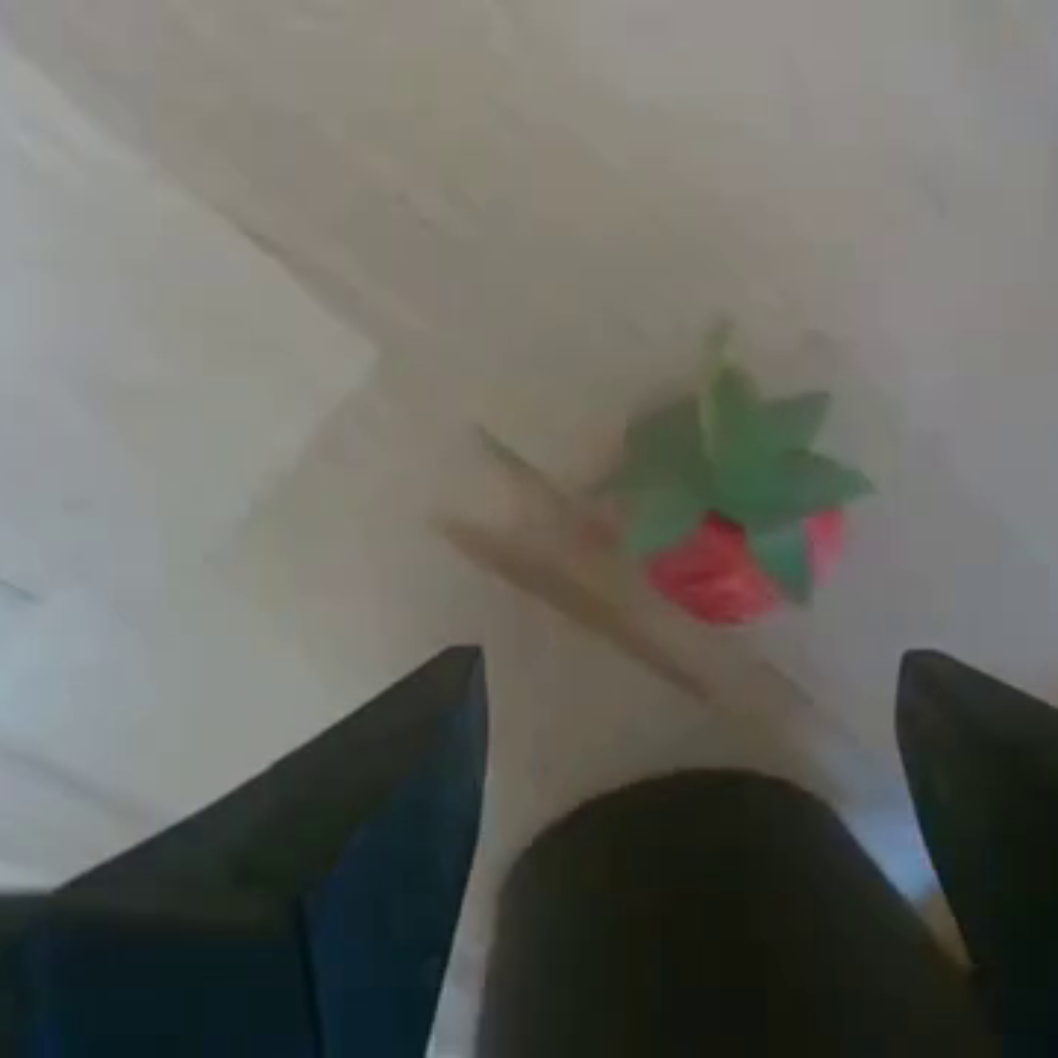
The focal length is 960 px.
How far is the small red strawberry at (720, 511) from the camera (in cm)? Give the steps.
Real size ≈ 3.7 cm
Opposite edges: (664, 595), (799, 395)
Size in the image = √((799 - 664)² + (595 - 395)²) = 241 px
Depth = focal length × real size / size in the image = 960 × 3.7 / 241 = 14.7 cm
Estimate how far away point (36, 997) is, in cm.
3.5
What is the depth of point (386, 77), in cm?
11.6
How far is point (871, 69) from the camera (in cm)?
12.4
